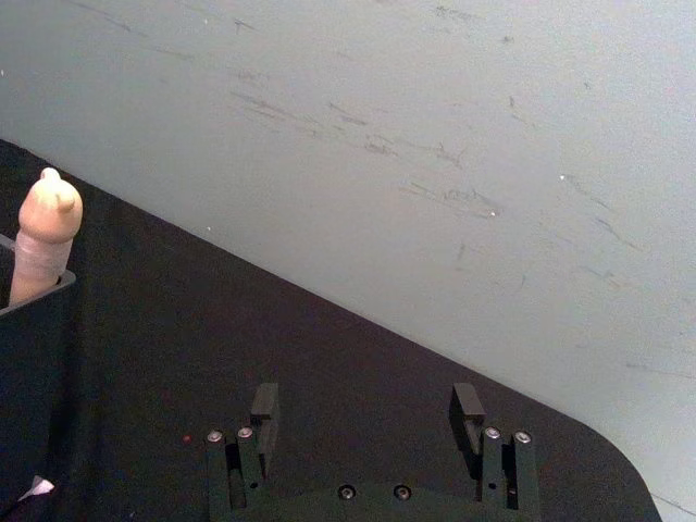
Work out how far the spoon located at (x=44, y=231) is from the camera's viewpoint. Somewhere near 5.4 inches.
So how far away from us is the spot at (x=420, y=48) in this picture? Estimated at 13.9 inches.
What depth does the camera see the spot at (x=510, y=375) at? The spot at (x=510, y=375) sits about 17.1 inches away.
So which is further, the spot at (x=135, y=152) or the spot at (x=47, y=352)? Looks like the spot at (x=135, y=152).
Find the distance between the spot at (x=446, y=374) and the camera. 16.1 inches, roughly.
